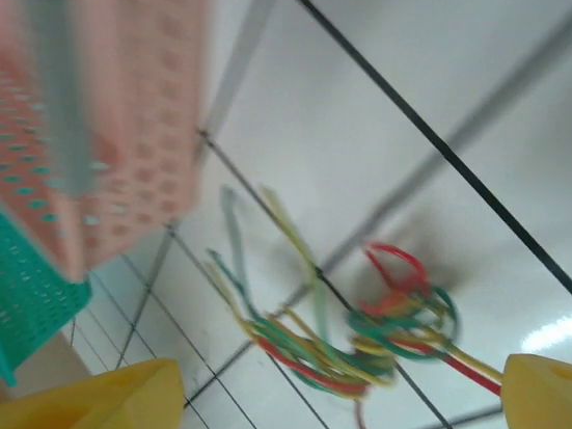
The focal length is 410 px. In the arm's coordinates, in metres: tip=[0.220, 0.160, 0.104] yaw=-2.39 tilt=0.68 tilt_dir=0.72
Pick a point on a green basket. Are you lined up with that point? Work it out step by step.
Green basket: pixel (39, 301)
Going straight down, the gripper lands at: (486, 235)
Gap right in the image ≈ -0.406 m
Gap up in the image ≈ -0.168 m
Image right, in the arm's axes = (cos(yaw), sin(yaw)) = (cos(-2.39), sin(-2.39)) = (-0.731, -0.683)
Image up, in the arm's axes = (-sin(yaw), cos(yaw)) = (0.683, -0.731)
Move = gap right * image right + gap up * image up = -0.406 * (-0.731, -0.683) + (-0.168) * (0.683, -0.731) = (0.182, 0.400) m
Target = tip + move = (0.220, 0.160) + (0.182, 0.400) = (0.402, 0.560) m
Length of the move = sqrt(0.182^2 + 0.400^2) = 0.439 m
Lined up (within 0.02 m)? 0.439 >= 0.02, so no
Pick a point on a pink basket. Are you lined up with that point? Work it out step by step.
Pink basket: pixel (139, 19)
Going straight down, the gripper lands at: (486, 235)
Gap right in the image ≈ -0.128 m
Gap up in the image ≈ 0.078 m
Image right, in the arm's axes = (cos(yaw), sin(yaw)) = (cos(-2.39), sin(-2.39)) = (-0.731, -0.683)
Image up, in the arm's axes = (-sin(yaw), cos(yaw)) = (0.683, -0.731)
Move = gap right * image right + gap up * image up = -0.128 * (-0.731, -0.683) + 0.078 * (0.683, -0.731) = (0.147, 0.030) m
Target = tip + move = (0.220, 0.160) + (0.147, 0.030) = (0.367, 0.190) m
Length of the move = sqrt(0.147^2 + 0.030^2) = 0.150 m
Lined up (within 0.02 m)? 0.150 >= 0.02, so no
